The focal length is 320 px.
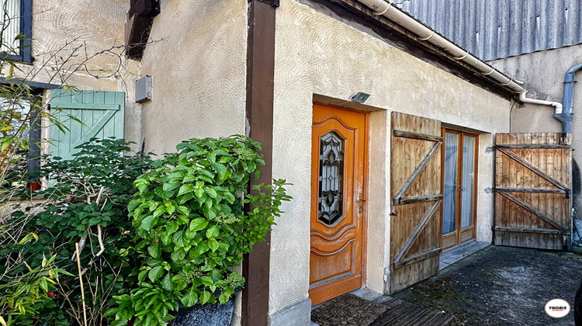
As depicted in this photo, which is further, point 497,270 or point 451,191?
point 451,191

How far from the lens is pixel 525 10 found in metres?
6.09

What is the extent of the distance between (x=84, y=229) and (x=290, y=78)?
1.82 meters

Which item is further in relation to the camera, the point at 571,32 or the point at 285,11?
the point at 571,32

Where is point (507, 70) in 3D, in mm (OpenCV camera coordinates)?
(4389, -1876, 6457)

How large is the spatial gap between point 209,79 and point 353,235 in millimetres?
2243

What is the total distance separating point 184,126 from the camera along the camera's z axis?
318 cm

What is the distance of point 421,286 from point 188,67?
3664mm

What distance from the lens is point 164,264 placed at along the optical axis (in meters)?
1.85

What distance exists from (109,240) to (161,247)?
0.48 metres

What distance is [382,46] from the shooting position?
3455mm

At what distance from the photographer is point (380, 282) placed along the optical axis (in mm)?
3580

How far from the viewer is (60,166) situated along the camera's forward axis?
2.52 meters

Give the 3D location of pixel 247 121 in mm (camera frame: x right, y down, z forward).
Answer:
(-333, -315, 2422)

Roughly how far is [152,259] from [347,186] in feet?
7.31

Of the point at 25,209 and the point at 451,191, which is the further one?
the point at 451,191

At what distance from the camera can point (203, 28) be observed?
2959 millimetres

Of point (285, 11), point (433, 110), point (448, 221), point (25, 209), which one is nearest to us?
point (25, 209)

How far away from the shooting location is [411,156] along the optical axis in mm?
3879

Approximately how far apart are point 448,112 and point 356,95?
212cm

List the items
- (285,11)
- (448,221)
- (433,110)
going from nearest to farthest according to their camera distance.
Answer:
(285,11)
(433,110)
(448,221)

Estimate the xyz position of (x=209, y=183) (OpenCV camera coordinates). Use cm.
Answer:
(-50, 13, 195)

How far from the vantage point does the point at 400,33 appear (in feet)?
11.7
